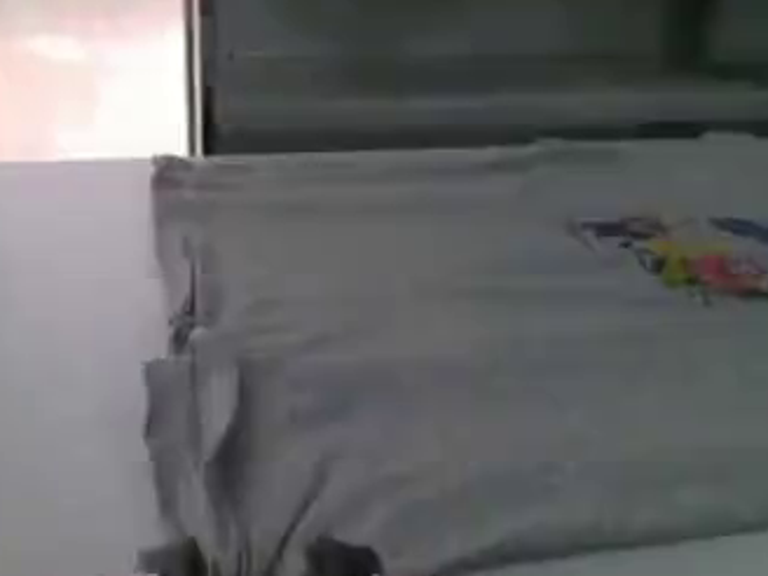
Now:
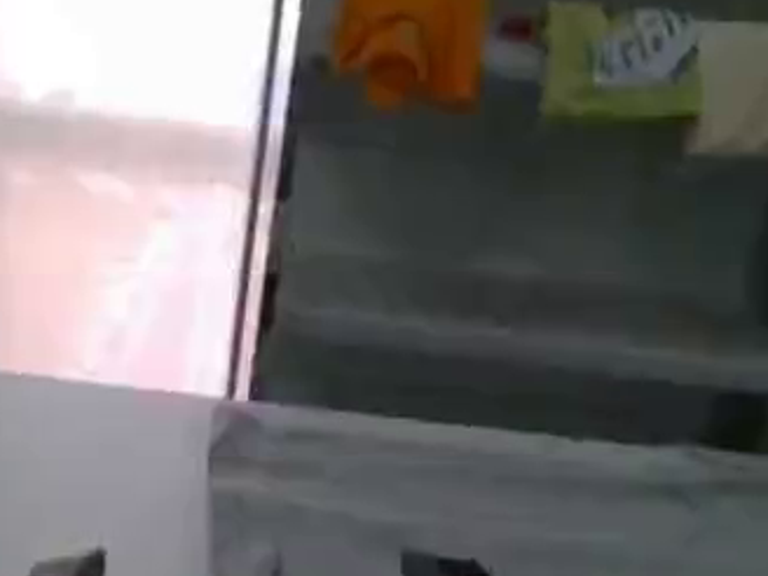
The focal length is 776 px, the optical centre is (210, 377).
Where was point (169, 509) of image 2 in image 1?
[126, 218]
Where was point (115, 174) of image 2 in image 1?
[53, 13]
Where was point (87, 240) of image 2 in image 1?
[38, 84]
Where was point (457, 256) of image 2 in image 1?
[388, 43]
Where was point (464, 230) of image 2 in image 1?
[391, 16]
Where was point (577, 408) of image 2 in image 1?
hidden
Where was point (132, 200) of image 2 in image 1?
[74, 37]
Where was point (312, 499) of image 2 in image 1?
[232, 201]
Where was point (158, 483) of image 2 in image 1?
[116, 206]
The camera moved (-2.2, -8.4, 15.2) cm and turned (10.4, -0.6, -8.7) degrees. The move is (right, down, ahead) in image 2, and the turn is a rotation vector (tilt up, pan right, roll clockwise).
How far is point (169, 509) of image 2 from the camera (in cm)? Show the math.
Same point in image 1: (126, 218)
Lens distortion: small
With the camera's turn undone = (126, 218) rotated by (-10.4, 0.6, 8.7) degrees = (150, 351)
Parallax in y = 351 - 509 = -158 px
Pixels from centre = 351 - 377 = -26 px
Depth = (focal length · move down - pixels from centre · move ahead) / parallax = (776 · (-8.4) - (-26) · 15.2) / (-158) = (-6518.4 - (-395.2)) / (-158) = -6123.2 / (-158) = 38.8 cm
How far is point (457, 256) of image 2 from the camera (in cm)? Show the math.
Same point in image 1: (388, 43)
Lens distortion: small
With the camera's turn undone = (388, 43) rotated by (-10.4, 0.6, 8.7) degrees = (422, 227)
Parallax in x = 422 - 457 = -35 px
Pixels from centre = 422 - 210 = 212 px
Depth = (focal length · move right - pixels from centre · move ahead) / parallax = (776 · (-2.2) - 212 · 15.2) / (-35) = (-1707.2 - 3222.4) / (-35) = -4929.6 / (-35) = 140.8 cm
